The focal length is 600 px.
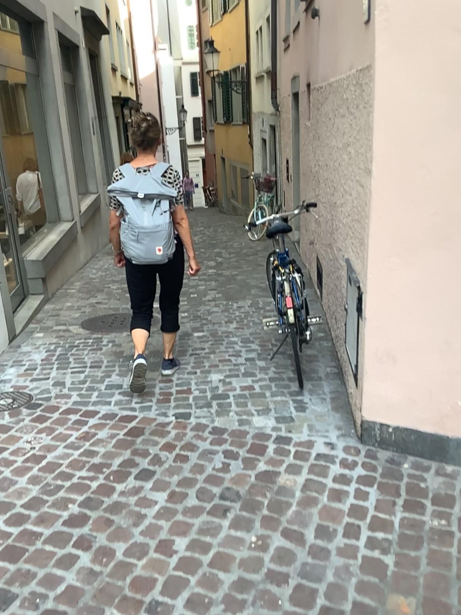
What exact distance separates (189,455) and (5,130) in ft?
10.9

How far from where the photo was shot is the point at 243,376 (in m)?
3.60

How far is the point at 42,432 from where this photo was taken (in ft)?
9.74

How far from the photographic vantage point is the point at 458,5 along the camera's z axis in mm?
2151

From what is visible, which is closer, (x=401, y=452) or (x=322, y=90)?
(x=401, y=452)

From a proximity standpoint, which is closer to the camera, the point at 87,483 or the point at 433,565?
the point at 433,565

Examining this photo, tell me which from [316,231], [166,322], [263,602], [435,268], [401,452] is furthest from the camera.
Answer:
[316,231]

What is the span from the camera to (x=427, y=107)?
231 centimetres

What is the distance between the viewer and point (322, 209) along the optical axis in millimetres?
4190

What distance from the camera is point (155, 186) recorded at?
10.6ft

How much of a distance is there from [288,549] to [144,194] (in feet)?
6.40

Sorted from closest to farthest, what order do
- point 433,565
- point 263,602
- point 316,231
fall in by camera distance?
point 263,602, point 433,565, point 316,231

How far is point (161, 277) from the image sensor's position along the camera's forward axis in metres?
3.60

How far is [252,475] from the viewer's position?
260cm

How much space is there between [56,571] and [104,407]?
3.98ft

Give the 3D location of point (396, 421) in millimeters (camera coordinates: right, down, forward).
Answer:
(778, 535, 2805)

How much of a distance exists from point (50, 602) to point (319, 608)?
872 millimetres

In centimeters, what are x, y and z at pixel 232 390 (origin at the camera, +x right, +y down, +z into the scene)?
(1, 47, 341)

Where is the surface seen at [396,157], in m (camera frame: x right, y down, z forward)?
(0.67, -0.60, 2.42)

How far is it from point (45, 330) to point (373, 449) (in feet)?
9.06

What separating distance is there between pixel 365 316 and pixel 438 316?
31 centimetres

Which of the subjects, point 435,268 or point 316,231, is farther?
point 316,231

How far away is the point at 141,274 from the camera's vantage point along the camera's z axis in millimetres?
3548
